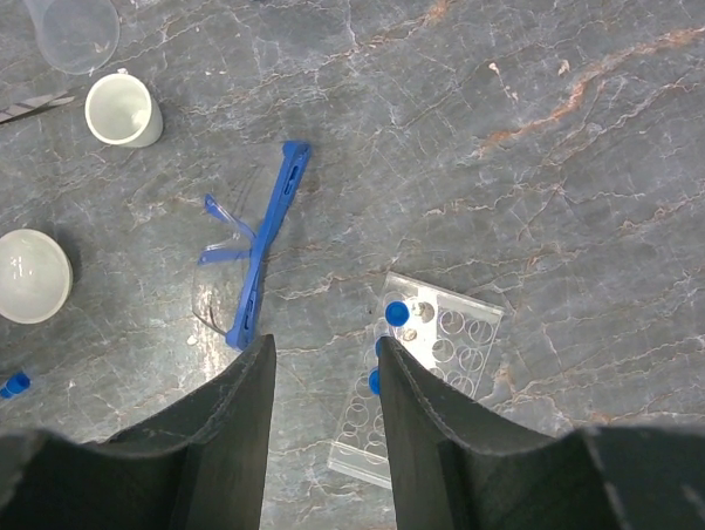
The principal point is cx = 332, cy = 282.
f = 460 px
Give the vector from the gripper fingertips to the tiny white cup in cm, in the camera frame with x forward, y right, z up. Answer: (16.4, -14.3, 13.7)
